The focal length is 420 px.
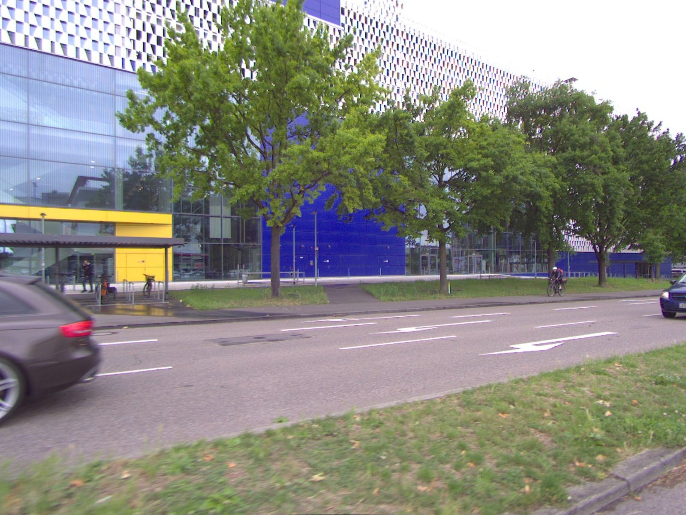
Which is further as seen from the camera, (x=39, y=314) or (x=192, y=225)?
(x=192, y=225)

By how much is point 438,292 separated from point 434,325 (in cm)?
1346

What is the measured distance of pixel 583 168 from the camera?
27943mm

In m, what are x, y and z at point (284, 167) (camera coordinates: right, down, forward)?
(-2.36, -3.47, 16.96)

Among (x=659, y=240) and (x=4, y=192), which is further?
(x=659, y=240)

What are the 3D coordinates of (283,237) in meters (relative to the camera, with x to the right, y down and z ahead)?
(-5.39, -1.77, 38.22)

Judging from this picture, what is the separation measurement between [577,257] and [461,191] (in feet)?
171

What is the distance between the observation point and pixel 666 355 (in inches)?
242

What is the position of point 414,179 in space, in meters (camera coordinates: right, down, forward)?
(4.06, -4.29, 24.18)

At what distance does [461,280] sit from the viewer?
32.7 m

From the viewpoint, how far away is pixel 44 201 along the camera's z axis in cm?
2835

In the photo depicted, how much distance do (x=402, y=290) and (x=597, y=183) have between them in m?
16.1

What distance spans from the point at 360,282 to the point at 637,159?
905 inches

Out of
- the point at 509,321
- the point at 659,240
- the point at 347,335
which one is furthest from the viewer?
the point at 659,240

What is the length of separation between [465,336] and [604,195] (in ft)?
81.8

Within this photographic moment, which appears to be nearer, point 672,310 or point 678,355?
point 678,355

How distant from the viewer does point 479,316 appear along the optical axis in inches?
507

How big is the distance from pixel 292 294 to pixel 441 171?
45.9ft

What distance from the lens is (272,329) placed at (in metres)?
10.6

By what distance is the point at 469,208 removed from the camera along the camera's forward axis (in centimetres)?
2492

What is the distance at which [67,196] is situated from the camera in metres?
29.1

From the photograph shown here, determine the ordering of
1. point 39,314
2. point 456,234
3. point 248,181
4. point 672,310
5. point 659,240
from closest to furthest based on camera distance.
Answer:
point 39,314, point 672,310, point 248,181, point 456,234, point 659,240

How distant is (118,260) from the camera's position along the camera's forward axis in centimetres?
3151
